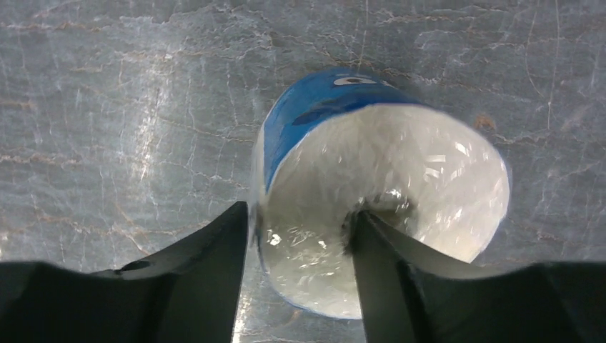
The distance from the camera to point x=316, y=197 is 5 in.
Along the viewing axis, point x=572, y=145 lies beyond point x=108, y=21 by 2 in.
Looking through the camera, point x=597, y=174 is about 10 in away.
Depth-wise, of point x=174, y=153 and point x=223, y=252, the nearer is point x=223, y=252.
